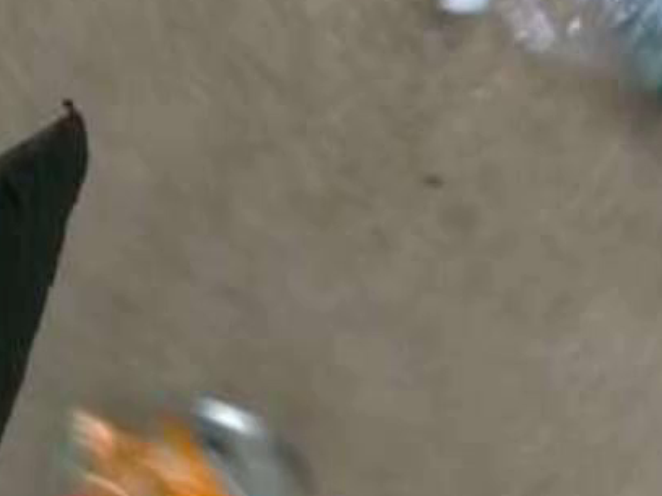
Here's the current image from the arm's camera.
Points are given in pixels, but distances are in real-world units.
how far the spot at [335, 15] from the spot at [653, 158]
Around 5.8 in

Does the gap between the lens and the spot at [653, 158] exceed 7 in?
Yes

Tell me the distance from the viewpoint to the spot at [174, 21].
Around 12.4 in

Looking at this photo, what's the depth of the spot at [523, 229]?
Around 12.7 in

